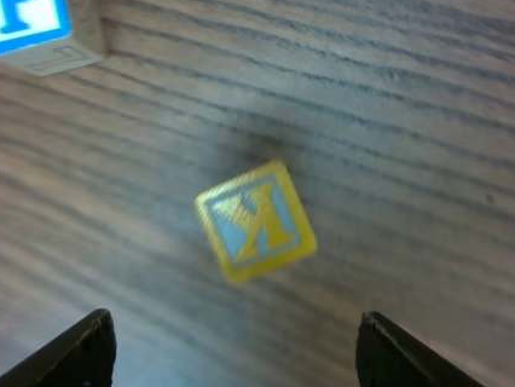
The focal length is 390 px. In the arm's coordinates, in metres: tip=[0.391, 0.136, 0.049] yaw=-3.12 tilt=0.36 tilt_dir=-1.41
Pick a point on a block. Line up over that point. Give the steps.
Block: at (249, 208)
Where the gripper would land: (240, 271)
Gap right in the picture ≈ 0.003 m
Gap up in the picture ≈ 0.023 m
Picture right, in the arm's axes = (cos(yaw), sin(yaw)) = (cos(-3.12), sin(-3.12)) = (-1.000, -0.022)
Picture up, in the arm's axes = (-sin(yaw), cos(yaw)) = (0.022, -1.000)
Move = gap right * picture right + gap up * picture up = 0.003 * (-1.000, -0.022) + 0.023 * (0.022, -1.000) = (-0.002, -0.023) m
Target = tip + move = (0.391, 0.136) + (-0.002, -0.023) = (0.389, 0.113) m
Distance to move = sqrt((-0.002)^2 + (-0.023)^2) = 0.023 m
Lined up to begin with (within 0.02 m)? 0.023 >= 0.02, so no
